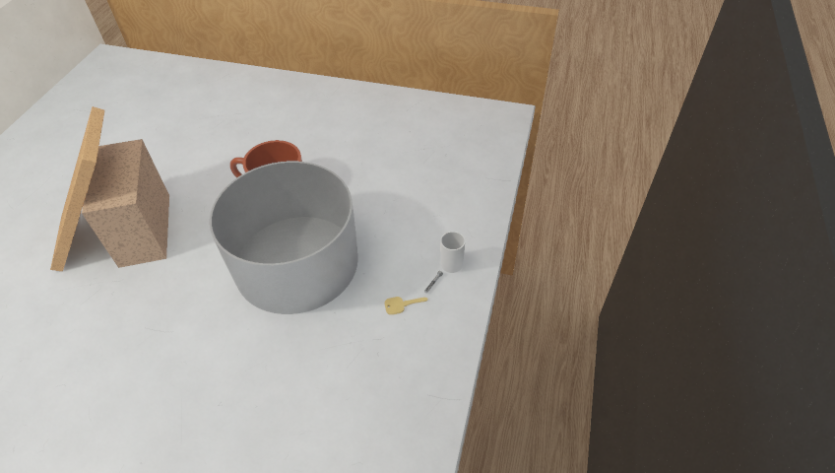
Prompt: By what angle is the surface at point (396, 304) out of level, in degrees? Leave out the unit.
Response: 0

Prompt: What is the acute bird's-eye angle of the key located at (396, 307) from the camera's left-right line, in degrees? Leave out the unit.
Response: 12

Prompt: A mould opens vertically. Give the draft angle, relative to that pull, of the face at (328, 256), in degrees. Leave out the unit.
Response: 1

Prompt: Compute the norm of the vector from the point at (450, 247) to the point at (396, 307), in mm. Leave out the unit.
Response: 114

